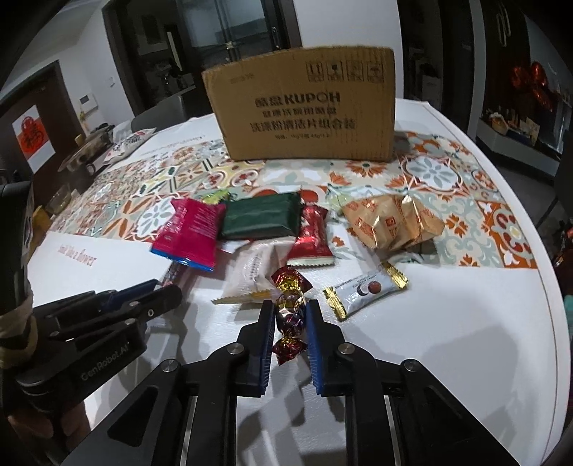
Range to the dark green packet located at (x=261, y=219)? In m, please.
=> 0.183
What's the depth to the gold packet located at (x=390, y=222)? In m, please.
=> 0.142
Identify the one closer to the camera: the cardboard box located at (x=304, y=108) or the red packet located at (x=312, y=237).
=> red packet
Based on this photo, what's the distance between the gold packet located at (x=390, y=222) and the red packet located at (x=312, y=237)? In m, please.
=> 0.060
